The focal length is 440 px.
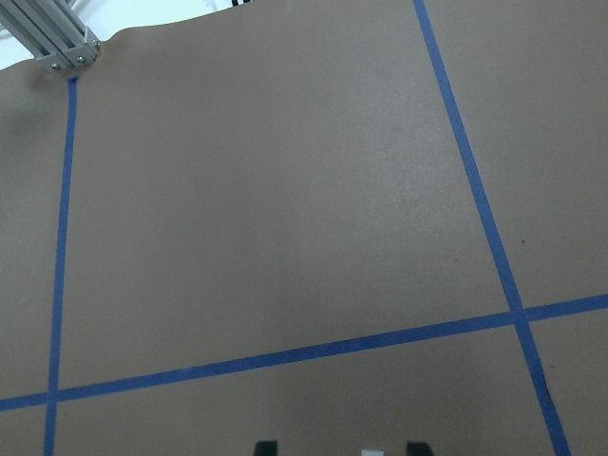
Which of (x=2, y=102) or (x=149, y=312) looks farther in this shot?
(x=2, y=102)

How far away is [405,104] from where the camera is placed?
41.9 centimetres

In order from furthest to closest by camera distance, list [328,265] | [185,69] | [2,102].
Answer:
[2,102], [185,69], [328,265]

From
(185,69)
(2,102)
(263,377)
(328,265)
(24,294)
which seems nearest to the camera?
(263,377)

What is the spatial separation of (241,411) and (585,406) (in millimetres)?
251

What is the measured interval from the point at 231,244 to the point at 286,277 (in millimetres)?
62

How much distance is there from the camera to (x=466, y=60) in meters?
0.42

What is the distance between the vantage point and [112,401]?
371mm

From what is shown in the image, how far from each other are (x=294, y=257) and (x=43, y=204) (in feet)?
0.93

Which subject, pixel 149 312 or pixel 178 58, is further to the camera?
pixel 178 58

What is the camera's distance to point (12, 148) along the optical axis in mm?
498

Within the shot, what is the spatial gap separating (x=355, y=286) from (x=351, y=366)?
6.4 centimetres

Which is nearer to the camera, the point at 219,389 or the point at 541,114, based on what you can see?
the point at 219,389

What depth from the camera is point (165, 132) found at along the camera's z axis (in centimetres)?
46.3

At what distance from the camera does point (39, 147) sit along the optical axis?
0.49m

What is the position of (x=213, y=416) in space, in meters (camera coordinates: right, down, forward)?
(-0.073, 0.153, 0.351)

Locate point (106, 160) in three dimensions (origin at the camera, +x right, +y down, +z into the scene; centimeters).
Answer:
(-21.0, -7.1, 46.6)

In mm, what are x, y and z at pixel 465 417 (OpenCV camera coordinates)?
(117, 138, 317)

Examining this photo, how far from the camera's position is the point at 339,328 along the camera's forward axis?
0.36 meters

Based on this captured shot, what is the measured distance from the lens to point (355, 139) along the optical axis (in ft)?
1.37

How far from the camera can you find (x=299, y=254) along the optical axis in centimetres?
38.6

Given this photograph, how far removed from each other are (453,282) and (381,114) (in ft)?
0.57

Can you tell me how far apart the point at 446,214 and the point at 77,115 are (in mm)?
415
